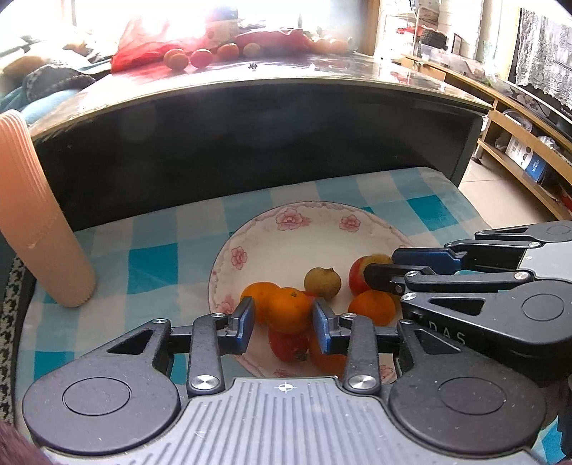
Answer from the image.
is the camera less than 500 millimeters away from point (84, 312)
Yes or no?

Yes.

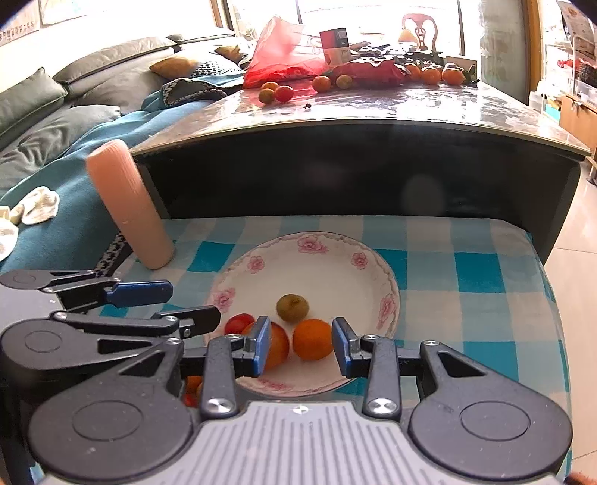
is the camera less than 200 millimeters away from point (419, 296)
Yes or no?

No.

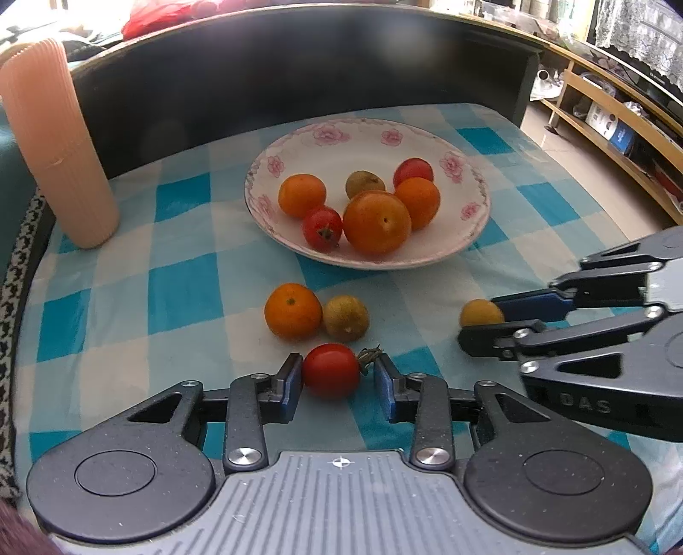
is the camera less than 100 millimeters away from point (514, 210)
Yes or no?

No.

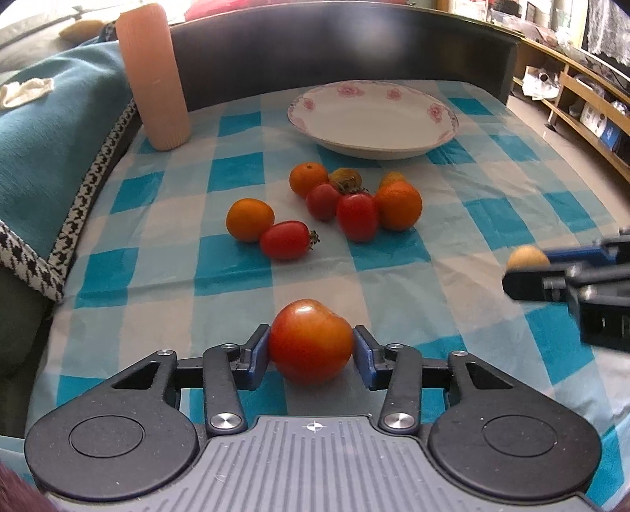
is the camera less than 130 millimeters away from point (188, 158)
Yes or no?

No.

